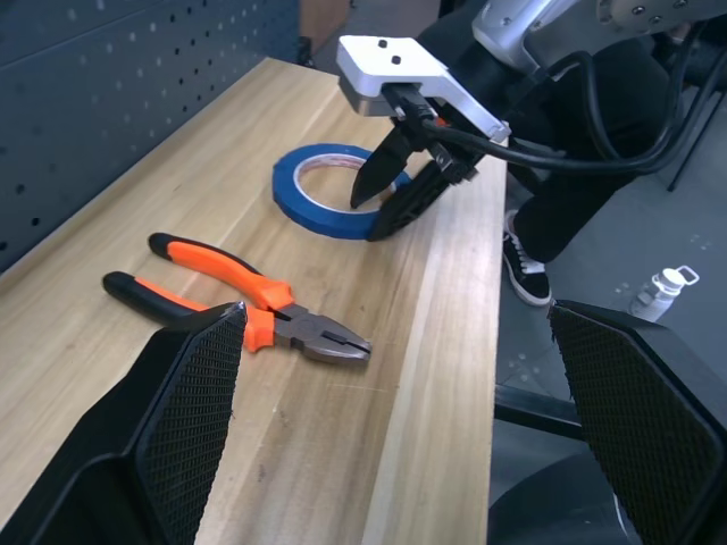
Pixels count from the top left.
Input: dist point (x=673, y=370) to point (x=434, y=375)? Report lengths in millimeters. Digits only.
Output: 196
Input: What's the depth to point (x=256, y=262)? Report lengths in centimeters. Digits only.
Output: 29.6
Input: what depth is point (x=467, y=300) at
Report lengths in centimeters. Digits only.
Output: 30.3
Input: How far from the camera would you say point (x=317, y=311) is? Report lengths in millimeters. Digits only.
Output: 275
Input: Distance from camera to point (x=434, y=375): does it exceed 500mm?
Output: Nope.
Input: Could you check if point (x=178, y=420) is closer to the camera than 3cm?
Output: Nope.
